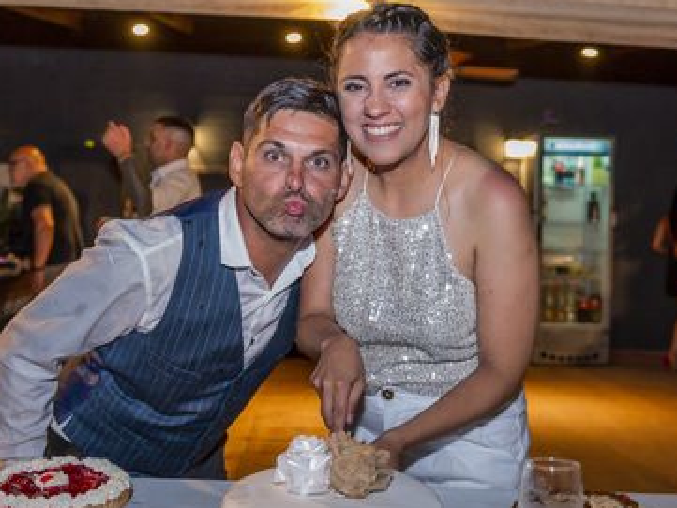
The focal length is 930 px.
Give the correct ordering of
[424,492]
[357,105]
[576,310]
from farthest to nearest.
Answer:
1. [576,310]
2. [357,105]
3. [424,492]

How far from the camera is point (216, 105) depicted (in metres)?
11.2

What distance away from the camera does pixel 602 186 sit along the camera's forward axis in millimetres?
10727

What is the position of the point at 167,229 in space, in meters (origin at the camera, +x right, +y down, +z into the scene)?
(-0.38, -0.05, 2.11)

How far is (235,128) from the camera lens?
441 inches

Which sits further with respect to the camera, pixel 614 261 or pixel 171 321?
pixel 614 261

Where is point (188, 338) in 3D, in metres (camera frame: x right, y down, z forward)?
(-0.34, 0.19, 2.12)

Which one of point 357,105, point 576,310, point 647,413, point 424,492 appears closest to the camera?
point 424,492

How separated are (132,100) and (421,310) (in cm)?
950

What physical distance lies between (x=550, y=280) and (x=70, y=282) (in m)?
9.12

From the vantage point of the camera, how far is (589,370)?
32.8 feet

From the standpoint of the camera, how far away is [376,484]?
5.12ft

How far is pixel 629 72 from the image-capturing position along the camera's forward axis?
11.2 metres

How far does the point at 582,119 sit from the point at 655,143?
952 millimetres

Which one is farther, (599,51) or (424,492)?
(599,51)

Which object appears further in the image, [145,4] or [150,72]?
[150,72]

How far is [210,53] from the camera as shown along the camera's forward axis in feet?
36.9

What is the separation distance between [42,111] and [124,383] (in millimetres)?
9834

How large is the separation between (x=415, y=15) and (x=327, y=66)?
40 cm

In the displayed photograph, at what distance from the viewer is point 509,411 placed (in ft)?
8.00

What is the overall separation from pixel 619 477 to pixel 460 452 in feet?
10.8

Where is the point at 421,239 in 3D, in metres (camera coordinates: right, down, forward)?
(0.21, -0.04, 2.32)

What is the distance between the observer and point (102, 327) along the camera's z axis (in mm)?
2066
